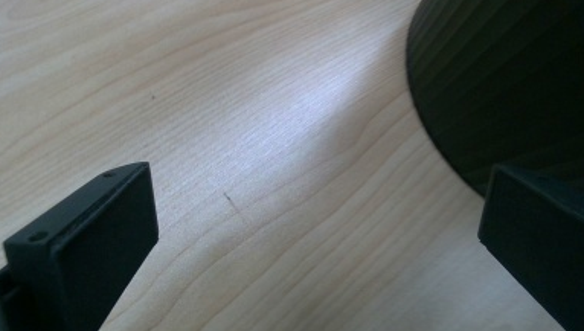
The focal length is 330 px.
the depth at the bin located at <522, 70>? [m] 0.123 m
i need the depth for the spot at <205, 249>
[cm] 16.2 cm
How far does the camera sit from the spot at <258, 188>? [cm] 17.3 cm
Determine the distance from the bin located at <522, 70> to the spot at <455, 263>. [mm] 100 mm
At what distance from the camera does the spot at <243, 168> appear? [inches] 6.9 in
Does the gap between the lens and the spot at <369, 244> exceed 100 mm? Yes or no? Yes
